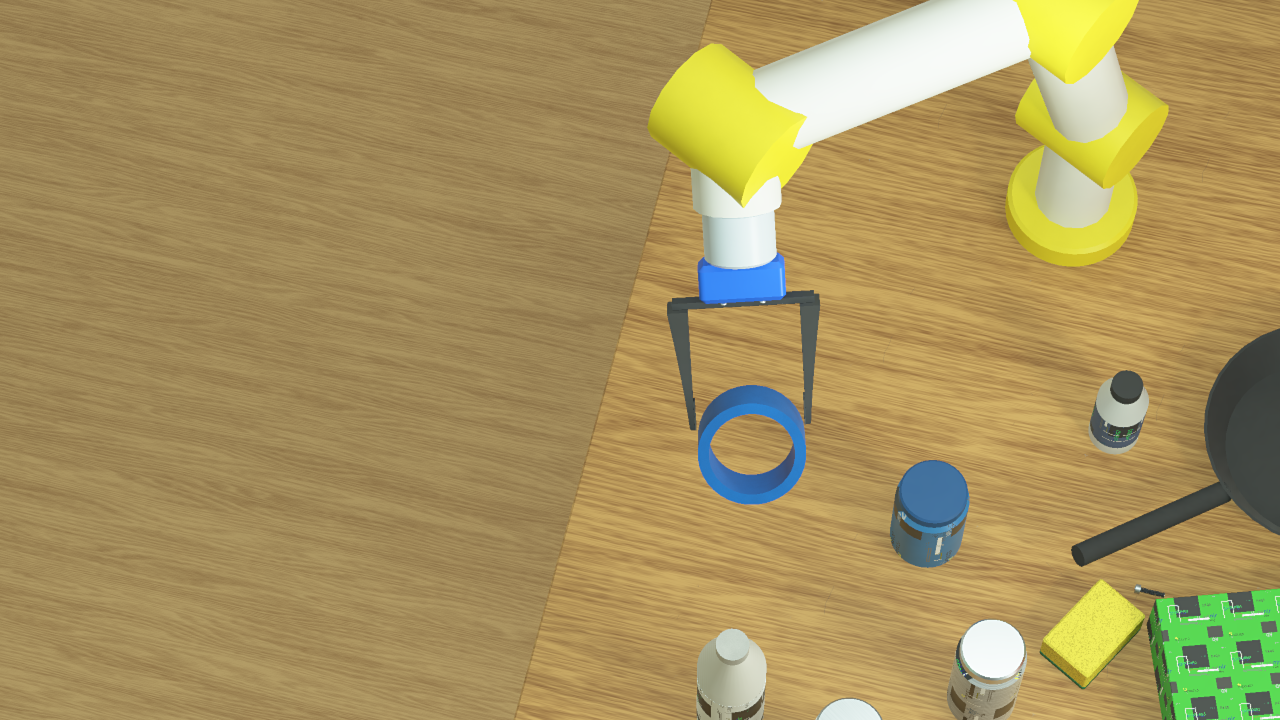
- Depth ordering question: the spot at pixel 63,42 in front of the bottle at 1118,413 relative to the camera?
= No
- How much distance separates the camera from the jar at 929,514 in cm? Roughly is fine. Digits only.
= 295
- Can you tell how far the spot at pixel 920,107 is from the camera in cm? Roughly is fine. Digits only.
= 327
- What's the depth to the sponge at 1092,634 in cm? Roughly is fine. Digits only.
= 298
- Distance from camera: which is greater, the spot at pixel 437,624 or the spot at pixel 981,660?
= spot at pixel 437,624
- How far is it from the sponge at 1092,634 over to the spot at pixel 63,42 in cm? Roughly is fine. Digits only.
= 170
